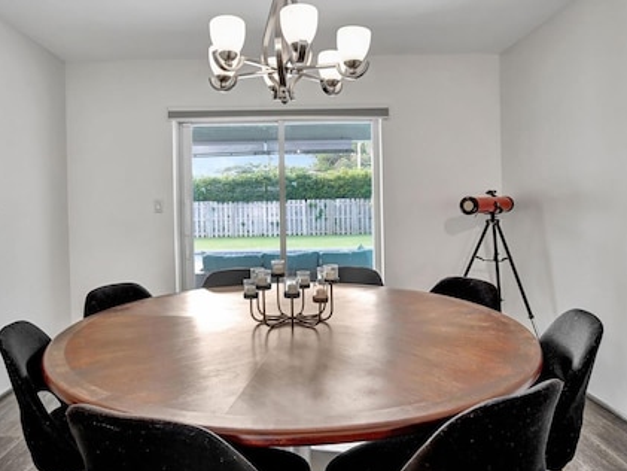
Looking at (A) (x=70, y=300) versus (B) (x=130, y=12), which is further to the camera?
(A) (x=70, y=300)

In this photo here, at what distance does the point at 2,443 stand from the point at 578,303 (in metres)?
3.32

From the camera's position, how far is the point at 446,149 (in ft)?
12.8

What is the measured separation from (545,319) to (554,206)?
31.4 inches

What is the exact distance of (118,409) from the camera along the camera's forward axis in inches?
40.9

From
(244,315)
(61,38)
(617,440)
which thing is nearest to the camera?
(244,315)

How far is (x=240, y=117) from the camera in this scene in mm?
3733

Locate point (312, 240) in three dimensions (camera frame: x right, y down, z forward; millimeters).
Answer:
(-24, 40, 4041)

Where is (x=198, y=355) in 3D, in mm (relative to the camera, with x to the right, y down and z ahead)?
(-343, 354, 1392)

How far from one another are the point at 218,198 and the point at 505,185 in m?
2.36

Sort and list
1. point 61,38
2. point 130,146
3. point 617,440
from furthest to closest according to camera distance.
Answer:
point 130,146 > point 61,38 > point 617,440

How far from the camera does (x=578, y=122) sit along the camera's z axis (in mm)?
2933

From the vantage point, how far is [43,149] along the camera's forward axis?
3296 mm

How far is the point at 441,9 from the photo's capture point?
2.92 meters

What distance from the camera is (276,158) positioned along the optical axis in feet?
12.9

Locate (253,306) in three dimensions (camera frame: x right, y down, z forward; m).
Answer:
(-0.27, 0.31, 2.08)

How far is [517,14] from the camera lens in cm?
304

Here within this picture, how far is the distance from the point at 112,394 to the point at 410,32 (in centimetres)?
305

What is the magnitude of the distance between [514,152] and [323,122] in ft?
4.95

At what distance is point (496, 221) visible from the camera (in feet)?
11.9

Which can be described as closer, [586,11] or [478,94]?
[586,11]

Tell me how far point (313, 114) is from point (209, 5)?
1.34m

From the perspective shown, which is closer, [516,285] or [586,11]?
[586,11]
